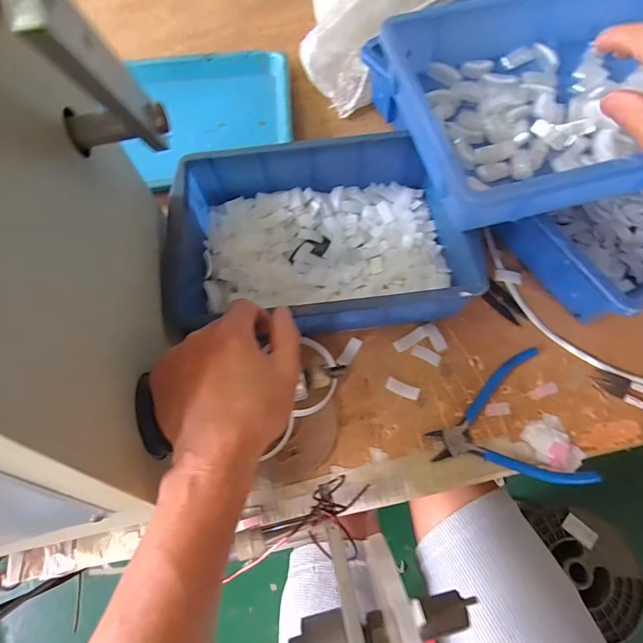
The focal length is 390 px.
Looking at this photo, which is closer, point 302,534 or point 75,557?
point 302,534

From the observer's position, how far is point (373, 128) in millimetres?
534

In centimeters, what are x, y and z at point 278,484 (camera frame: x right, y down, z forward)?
(-4.1, 15.5, 37.4)

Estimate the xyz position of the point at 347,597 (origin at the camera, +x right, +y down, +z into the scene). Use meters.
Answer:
(0.018, 0.188, 0.268)

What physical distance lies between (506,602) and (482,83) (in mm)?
524

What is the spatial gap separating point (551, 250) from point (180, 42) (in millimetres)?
648

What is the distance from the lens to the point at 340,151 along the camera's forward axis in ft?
1.413

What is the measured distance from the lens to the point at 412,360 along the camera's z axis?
1.356 ft

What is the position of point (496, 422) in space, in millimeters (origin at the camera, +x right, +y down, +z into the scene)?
(171, 99, 384)

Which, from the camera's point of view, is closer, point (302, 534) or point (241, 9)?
point (302, 534)

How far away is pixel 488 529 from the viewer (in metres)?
0.403

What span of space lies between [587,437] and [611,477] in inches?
32.82

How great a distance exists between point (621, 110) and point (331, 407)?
33.4 centimetres

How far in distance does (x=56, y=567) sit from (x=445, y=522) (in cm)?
37.6

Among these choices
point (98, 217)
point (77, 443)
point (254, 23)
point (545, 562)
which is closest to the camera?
point (77, 443)

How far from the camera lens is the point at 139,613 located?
7.52 inches

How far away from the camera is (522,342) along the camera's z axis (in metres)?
0.412

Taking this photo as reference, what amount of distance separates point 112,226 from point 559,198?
1.205 ft

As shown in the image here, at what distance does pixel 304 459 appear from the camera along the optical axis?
1.244 ft

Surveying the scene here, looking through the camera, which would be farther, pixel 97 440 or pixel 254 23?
pixel 254 23

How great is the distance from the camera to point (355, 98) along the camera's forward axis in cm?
53.8

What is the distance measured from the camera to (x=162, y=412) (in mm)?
263

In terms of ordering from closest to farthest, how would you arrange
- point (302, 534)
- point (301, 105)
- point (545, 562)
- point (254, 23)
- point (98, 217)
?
point (98, 217) < point (302, 534) < point (545, 562) < point (301, 105) < point (254, 23)
